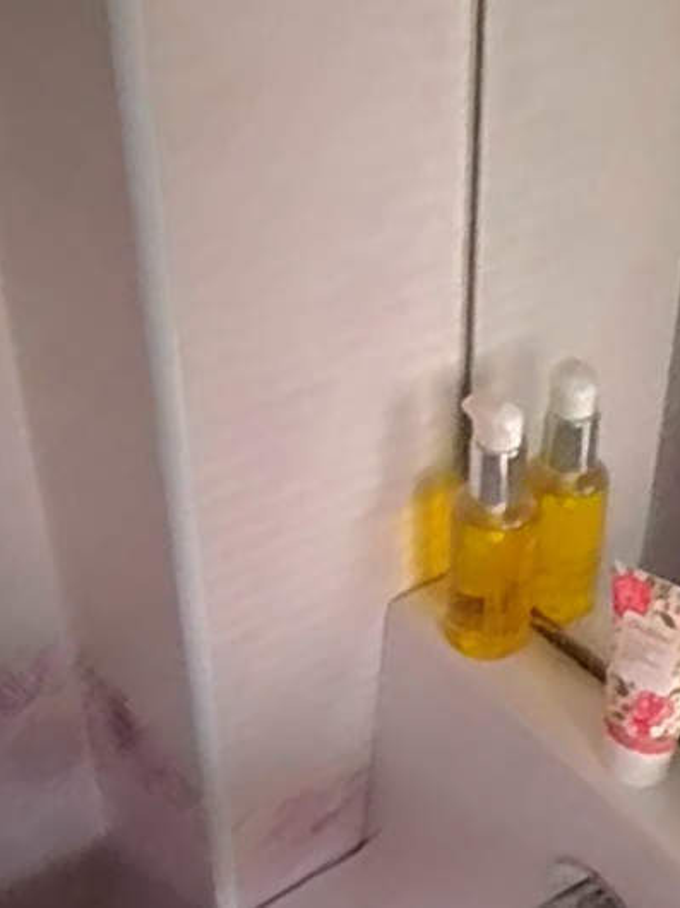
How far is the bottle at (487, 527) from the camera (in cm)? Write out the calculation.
Endpoints: (506, 399), (480, 660)
True size ~ 13.3 cm
Size in the image = sqrt((506 - 480)**2 + (660 - 399)**2) = 262 px
Focal length ~ 1170 px
Distance = focal length * true size / size in the image = 1170 * 13.3 / 262 = 59.4 cm
